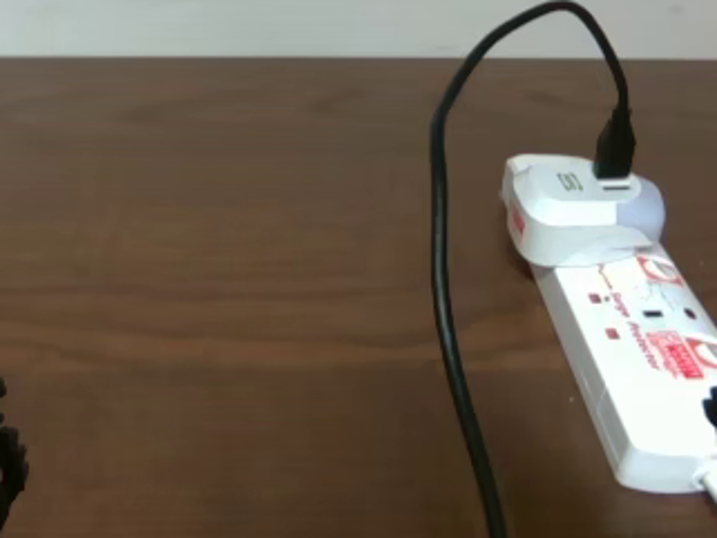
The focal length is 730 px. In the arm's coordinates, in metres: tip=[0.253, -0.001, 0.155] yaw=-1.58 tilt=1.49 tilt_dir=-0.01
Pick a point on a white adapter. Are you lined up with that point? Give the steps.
White adapter: pixel (572, 199)
Where the gripper would land if lowered straight down: below the picture
Error right in the picture ≈ 0.108 m
Error up in the picture ≈ 0.220 m
Picture right, in the arm's axes = (cos(yaw), sin(yaw)) = (cos(-1.58), sin(-1.58)) = (-0.009, -1.000)
Picture up, in the arm's axes = (-sin(yaw), cos(yaw)) = (1.000, -0.009)
Move = error right · picture right + error up · picture up = 0.108 · (-0.009, -1.000) + 0.220 · (1.000, -0.009) = (0.219, -0.110) m
New position = tip + move = (0.253, -0.001) + (0.219, -0.110) = (0.472, -0.111) m
Distance to move = √(0.219² + (-0.110)²) = 0.245 m
Lined up (within 0.02 m)? 0.245 ≥ 0.02, so no
